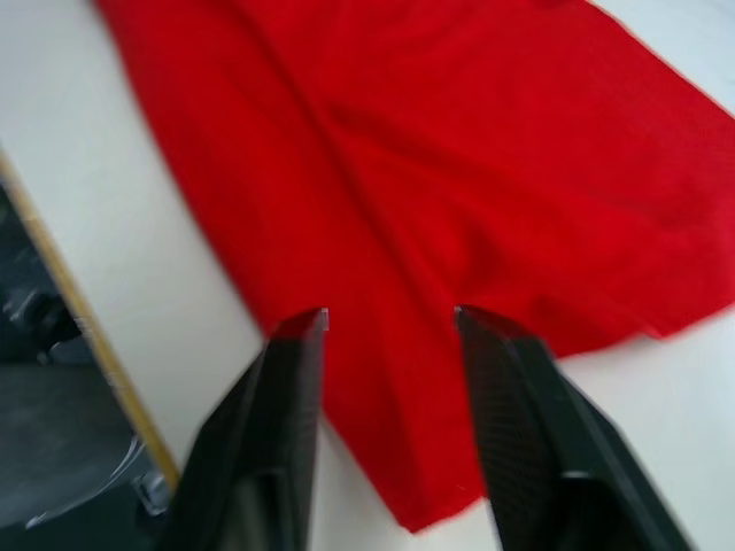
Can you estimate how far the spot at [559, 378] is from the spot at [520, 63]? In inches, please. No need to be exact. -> about 8 inches
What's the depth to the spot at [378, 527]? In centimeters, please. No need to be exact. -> about 12 centimeters
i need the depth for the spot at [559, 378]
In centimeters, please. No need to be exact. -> about 7 centimeters
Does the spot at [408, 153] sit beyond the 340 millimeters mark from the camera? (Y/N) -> N
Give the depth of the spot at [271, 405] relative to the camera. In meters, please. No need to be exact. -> about 0.07 meters
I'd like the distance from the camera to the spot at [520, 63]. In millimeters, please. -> about 221 millimeters
